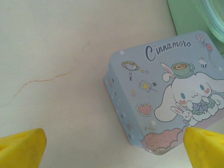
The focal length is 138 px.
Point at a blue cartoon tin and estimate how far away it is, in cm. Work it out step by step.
Pixel: (164, 91)
Edges: (156, 41), (182, 141)
Span in the image = √((182 − 156)² + (141 − 41)²) = 103 px
Physical span ≈ 13.0 cm
Distance from the camera = focal length × physical span ÷ span in the image = 138 × 13.0 ÷ 103 = 17.4 cm
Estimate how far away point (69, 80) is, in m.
0.227
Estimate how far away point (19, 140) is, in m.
0.074
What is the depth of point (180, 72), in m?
0.184
